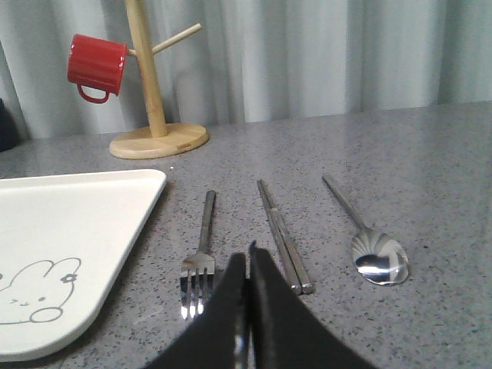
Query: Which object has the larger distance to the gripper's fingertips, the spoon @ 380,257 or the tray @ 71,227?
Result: tray
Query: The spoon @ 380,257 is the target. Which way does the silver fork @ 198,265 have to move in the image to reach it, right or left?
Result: right
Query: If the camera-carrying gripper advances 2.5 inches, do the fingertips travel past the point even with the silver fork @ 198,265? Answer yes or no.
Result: No.
